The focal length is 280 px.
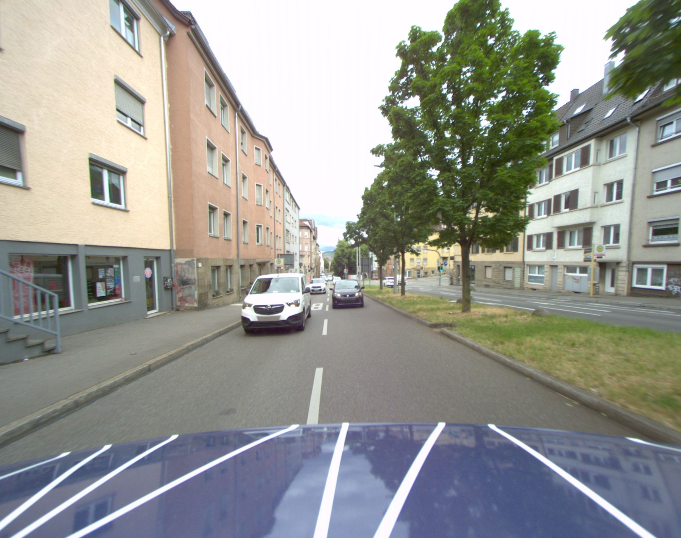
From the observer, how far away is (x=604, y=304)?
16105 mm

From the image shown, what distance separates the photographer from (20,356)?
5.24m

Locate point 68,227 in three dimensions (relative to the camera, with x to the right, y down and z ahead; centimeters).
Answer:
(-706, -105, 757)

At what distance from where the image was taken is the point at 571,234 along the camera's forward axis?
22.8m

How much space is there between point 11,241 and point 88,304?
9.03 ft

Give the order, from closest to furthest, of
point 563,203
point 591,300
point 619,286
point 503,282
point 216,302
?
point 216,302, point 591,300, point 619,286, point 563,203, point 503,282

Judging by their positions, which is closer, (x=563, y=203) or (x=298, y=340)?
(x=298, y=340)

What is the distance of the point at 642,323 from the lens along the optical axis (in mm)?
8977

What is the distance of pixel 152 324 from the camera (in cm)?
997

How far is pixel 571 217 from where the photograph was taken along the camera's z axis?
22056 millimetres

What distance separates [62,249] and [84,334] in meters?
2.32

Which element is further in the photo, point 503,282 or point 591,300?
point 503,282

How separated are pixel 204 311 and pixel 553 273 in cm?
2744

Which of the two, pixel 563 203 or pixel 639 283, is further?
pixel 563 203

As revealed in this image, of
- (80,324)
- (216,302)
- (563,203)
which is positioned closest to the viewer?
(80,324)

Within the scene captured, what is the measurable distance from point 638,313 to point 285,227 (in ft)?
102

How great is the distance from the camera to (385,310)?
44.6 ft

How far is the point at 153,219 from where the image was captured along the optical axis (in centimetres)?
1084

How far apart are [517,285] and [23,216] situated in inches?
1343

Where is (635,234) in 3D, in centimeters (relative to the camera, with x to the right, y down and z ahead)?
(1862, -214, 1770)

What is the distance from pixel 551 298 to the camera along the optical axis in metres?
20.1

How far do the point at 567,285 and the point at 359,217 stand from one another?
18690 millimetres

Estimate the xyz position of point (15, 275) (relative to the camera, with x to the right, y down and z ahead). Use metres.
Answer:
(-7.34, 0.16, 6.56)
